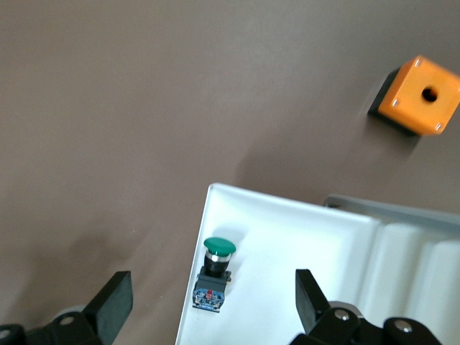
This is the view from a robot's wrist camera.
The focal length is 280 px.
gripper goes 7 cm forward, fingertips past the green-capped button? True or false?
false
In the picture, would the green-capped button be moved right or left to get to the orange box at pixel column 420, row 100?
right
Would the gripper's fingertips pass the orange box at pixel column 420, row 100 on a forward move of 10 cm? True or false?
false
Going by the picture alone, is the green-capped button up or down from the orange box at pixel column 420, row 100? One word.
down
